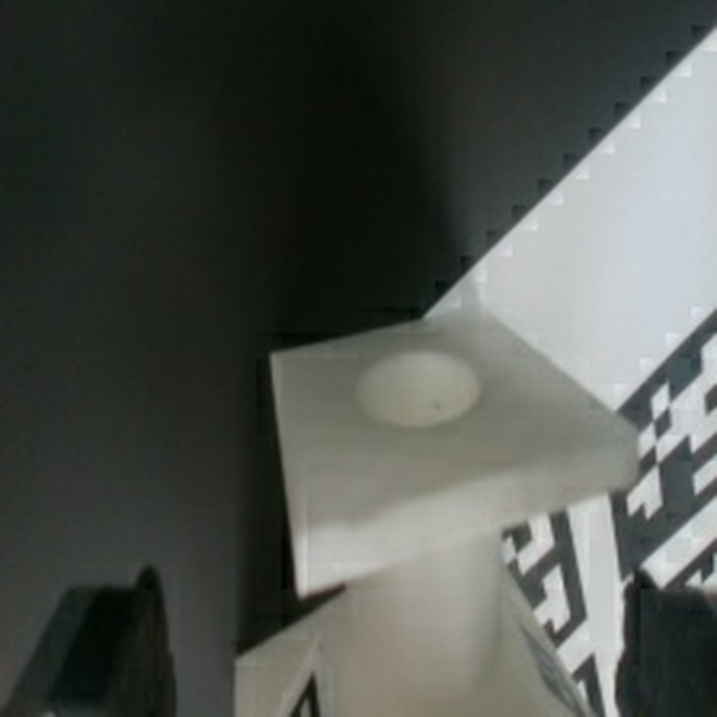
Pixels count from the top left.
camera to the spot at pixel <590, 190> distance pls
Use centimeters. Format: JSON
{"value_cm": 13.5}
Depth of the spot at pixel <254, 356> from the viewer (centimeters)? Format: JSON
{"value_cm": 12.4}
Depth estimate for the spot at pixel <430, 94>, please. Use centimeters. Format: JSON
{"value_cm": 11.7}
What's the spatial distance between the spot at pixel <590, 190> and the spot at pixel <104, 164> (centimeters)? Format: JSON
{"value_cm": 11.8}
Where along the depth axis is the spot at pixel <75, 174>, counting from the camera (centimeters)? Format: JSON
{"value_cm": 10.3}
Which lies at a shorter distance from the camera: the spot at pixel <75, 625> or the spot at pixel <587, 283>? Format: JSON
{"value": "spot at pixel <75, 625>"}
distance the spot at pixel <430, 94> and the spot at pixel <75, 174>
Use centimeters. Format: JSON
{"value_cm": 7.6}
